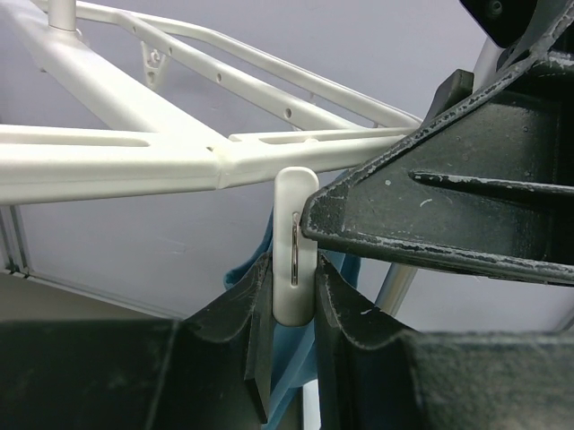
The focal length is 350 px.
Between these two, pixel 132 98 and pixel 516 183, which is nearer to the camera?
pixel 516 183

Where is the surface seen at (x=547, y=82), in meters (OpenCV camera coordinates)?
(0.076, -0.040, 0.103)

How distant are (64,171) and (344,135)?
0.099m

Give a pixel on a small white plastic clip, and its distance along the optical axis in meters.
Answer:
(294, 224), 0.110 meters

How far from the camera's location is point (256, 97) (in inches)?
8.54

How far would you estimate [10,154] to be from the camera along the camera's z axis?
73mm

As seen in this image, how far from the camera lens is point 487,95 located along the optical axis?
0.346ft

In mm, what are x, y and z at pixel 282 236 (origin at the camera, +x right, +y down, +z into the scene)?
(-3, 6, 111)

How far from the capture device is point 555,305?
1.890 ft

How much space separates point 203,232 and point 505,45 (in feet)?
1.714

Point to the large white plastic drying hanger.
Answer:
[108,170]

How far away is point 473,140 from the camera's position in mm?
106

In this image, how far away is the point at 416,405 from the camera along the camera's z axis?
0.029 meters

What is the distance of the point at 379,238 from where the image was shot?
0.099m

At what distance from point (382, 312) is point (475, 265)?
0.104ft

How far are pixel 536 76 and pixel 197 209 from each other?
0.539 m

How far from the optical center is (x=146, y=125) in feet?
0.391

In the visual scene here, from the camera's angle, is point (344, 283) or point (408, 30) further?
point (408, 30)

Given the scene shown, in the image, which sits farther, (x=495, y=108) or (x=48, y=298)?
(x=48, y=298)
